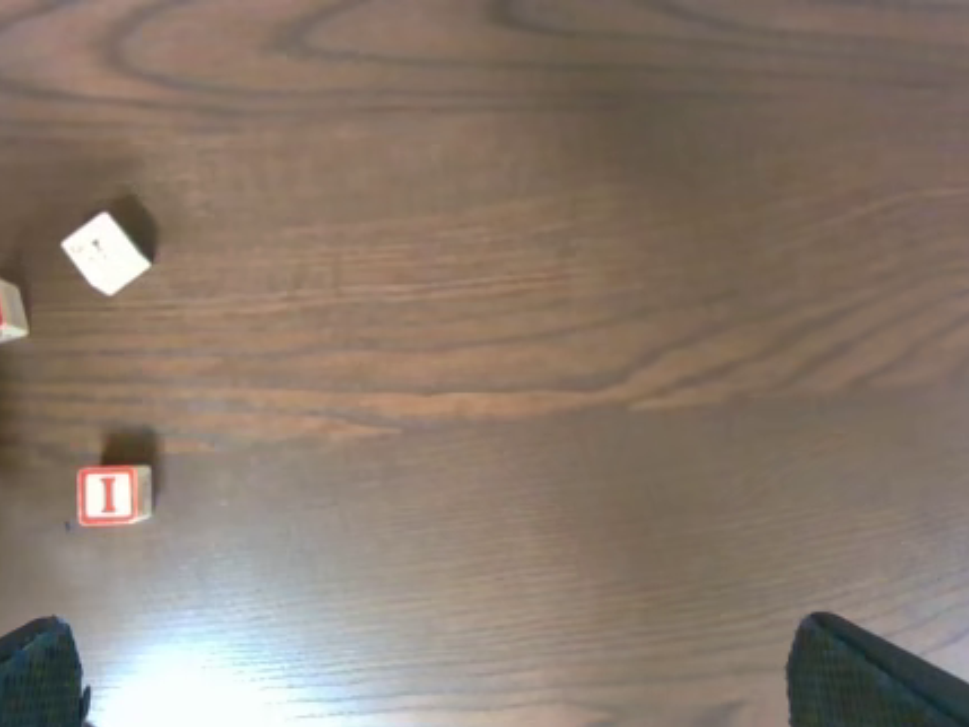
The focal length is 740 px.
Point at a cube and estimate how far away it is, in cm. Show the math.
Position in the image: (107, 258)
Edge pixels: (83, 227), (127, 281)
Size in the image = √((127 − 83)² + (281 − 227)²) = 70 px
True size ≈ 3.6 cm
Distance from the camera = focal length × true size ÷ size in the image = 740 × 3.6 ÷ 70 = 38.1 cm
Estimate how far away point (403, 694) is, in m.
0.425
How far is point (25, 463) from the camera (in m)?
0.418
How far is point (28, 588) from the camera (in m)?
0.414
